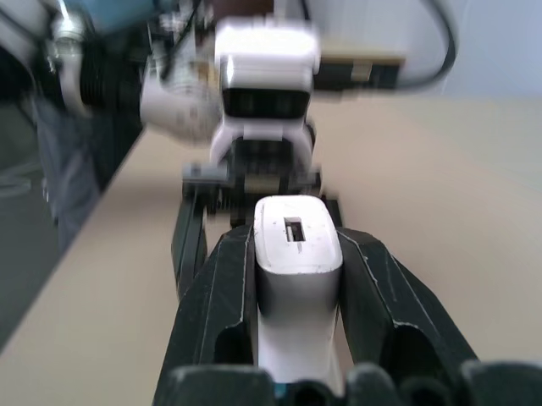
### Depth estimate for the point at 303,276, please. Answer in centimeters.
Around 7.7 cm.

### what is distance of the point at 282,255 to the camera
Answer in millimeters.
I'd say 81 mm.

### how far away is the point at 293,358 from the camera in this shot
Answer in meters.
Depth: 0.096 m.

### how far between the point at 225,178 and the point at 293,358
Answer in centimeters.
Estimated: 10.1 cm.

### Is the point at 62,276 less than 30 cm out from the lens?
yes

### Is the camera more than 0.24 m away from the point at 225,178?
no

